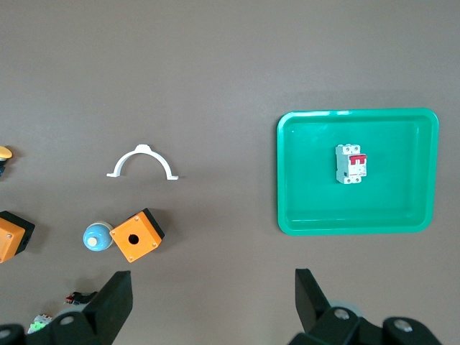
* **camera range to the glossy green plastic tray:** 0.610 m
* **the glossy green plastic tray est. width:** 0.326 m
